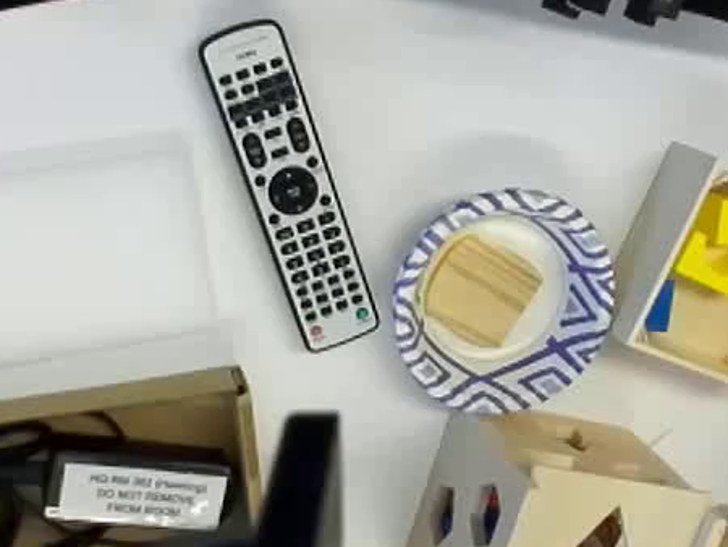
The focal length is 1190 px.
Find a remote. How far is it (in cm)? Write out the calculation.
Pixel: (251, 70)
Edges: (234, 28), (350, 341)
Size in pixels = sqrt((350 - 234)**2 + (341 - 28)**2) = 334 px
Real size ~ 20.5 cm
Depth = focal length * real size / size in pixels = 1190 * 20.5 / 334 = 73.0 cm
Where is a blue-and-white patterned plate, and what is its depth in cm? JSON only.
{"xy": [487, 381], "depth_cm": 79.2}
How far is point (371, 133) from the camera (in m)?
0.737
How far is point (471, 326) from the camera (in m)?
0.790
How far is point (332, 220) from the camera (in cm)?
72.7
